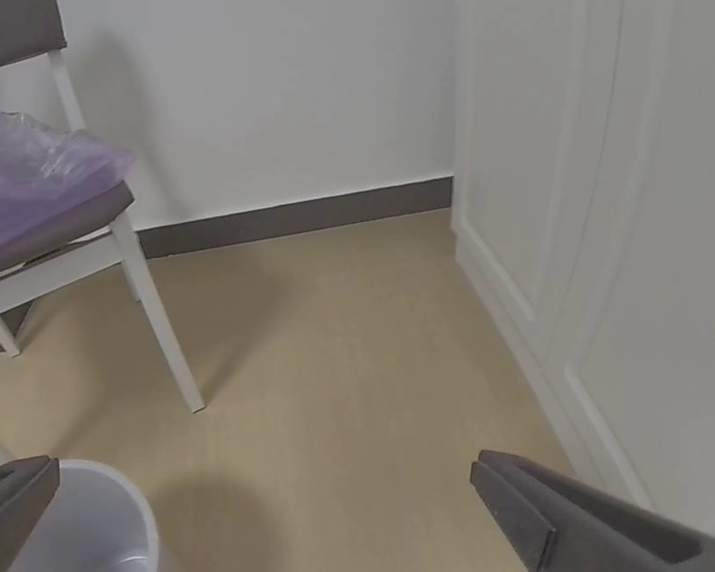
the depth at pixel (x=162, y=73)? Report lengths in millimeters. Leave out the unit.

823

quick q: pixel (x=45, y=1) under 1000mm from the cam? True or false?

True

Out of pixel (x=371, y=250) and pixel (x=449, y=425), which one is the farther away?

pixel (x=371, y=250)

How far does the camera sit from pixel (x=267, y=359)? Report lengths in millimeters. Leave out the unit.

844

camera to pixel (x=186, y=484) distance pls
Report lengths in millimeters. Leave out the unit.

652

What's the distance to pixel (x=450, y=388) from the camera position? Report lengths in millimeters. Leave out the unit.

782

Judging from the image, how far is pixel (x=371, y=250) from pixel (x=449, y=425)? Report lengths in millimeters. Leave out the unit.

485

